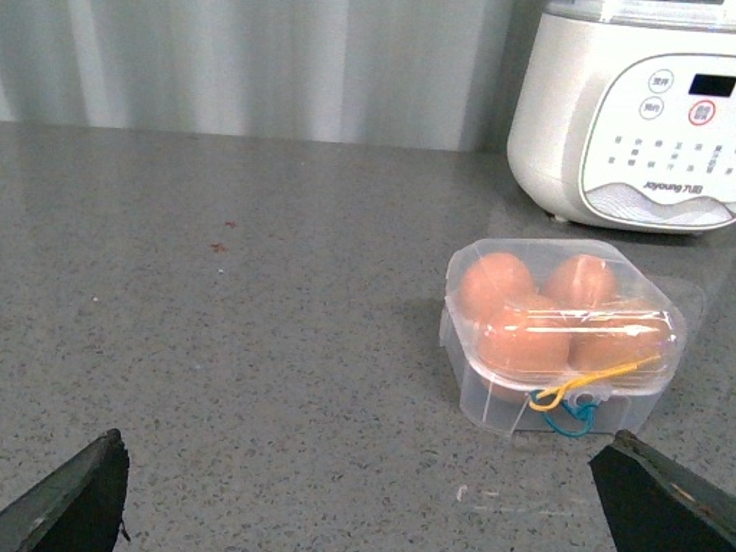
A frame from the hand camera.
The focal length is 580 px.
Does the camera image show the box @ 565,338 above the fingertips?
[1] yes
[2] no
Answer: [1] yes
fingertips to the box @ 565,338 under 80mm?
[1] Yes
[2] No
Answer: [2] No
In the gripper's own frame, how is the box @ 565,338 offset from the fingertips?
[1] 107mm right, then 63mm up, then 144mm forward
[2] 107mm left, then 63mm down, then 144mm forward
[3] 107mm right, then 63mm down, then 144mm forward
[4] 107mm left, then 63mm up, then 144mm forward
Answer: [3] 107mm right, then 63mm down, then 144mm forward
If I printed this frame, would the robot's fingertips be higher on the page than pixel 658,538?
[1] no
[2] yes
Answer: [2] yes
